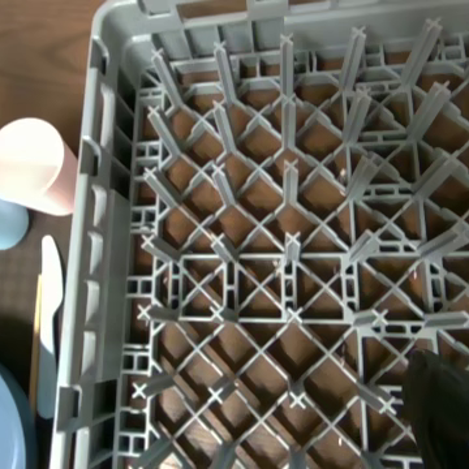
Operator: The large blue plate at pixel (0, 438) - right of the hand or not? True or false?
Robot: False.
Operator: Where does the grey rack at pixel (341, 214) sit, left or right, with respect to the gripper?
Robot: Right.
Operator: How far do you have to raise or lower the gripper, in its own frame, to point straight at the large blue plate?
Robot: 26.6 cm down.
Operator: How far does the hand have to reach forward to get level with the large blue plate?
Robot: 20.2 cm more.
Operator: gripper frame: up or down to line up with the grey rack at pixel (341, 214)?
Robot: Move down.
